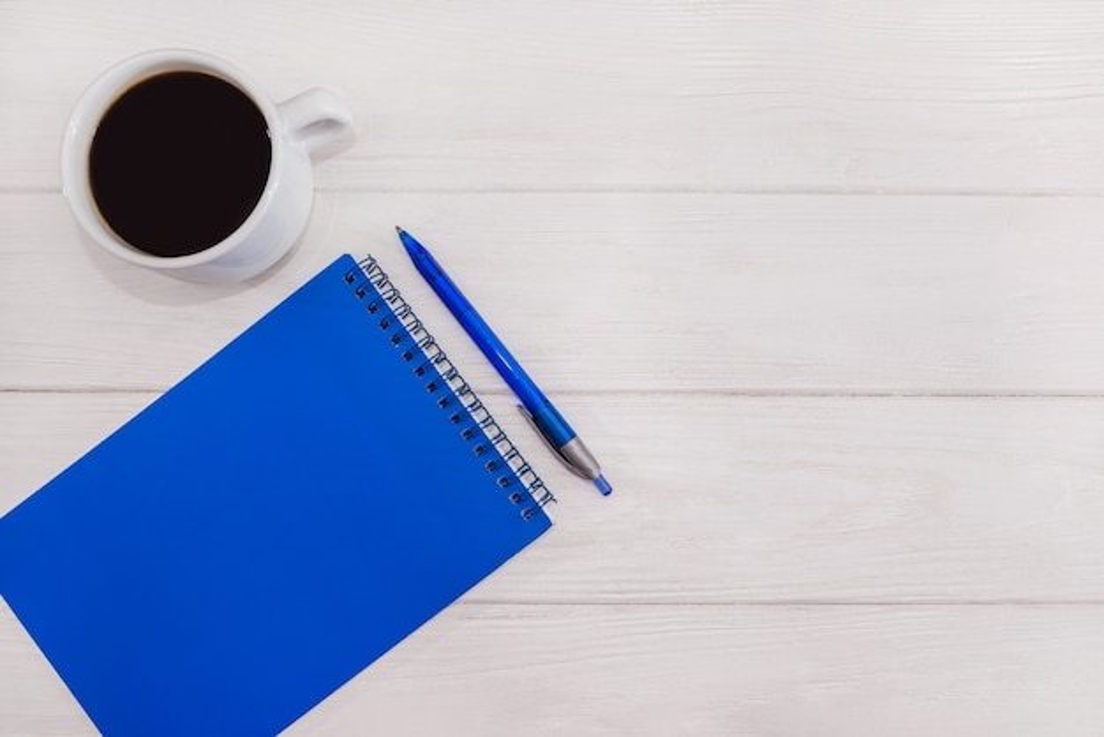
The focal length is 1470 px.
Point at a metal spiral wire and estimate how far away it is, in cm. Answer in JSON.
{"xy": [448, 383], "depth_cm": 62.1}
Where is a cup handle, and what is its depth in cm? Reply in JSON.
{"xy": [314, 119], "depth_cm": 57.1}
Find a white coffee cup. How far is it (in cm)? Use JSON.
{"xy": [277, 191], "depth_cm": 56.6}
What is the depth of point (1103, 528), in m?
0.62
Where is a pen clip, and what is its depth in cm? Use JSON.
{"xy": [551, 445], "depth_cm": 61.1}
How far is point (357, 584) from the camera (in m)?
0.61
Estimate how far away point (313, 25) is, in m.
0.63
